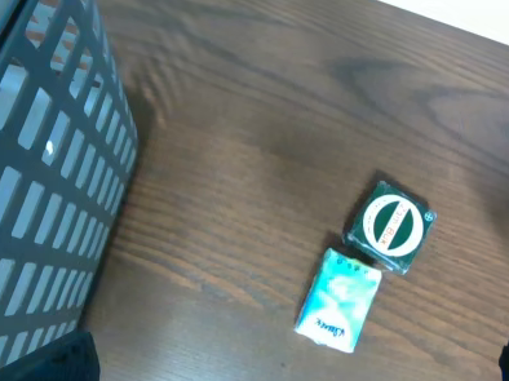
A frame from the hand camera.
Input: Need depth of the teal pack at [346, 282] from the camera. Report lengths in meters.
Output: The teal pack at [346, 282] sits about 0.355 m away.
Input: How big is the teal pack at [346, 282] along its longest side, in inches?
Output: It's about 3.0 in long.
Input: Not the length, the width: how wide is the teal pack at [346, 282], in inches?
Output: I'd say 2.0 in.
